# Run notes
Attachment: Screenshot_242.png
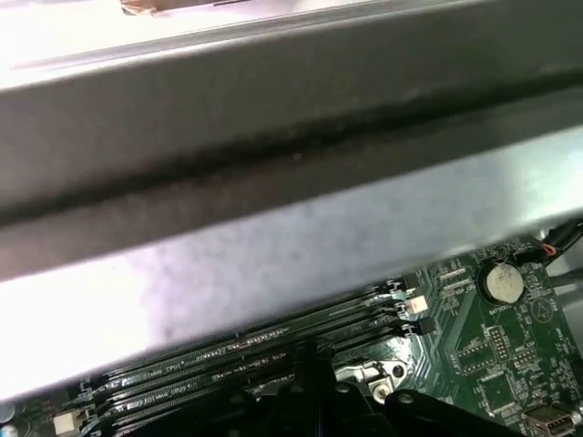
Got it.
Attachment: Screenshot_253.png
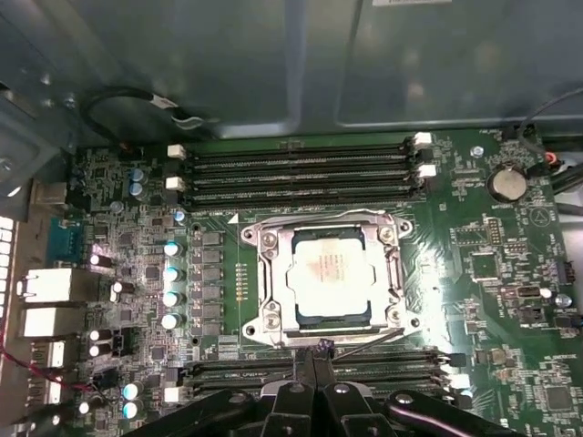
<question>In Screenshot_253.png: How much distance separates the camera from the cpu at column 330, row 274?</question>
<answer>about 0.207 m</answer>
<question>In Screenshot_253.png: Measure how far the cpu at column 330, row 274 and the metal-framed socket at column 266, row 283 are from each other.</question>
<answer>about 0.037 m</answer>
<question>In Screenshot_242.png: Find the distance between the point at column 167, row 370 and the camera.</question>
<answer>about 0.153 m</answer>
